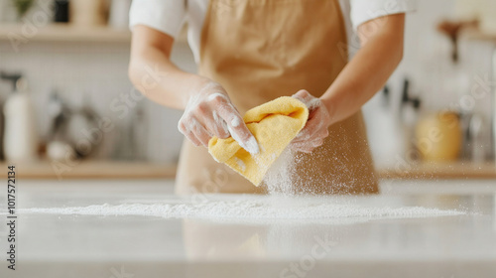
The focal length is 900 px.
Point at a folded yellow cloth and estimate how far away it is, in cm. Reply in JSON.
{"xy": [267, 135], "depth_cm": 146.6}
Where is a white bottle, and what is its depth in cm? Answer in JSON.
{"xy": [20, 126], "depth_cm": 302.5}
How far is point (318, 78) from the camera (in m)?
1.935
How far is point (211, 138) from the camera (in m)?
1.529
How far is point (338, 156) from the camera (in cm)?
189.4
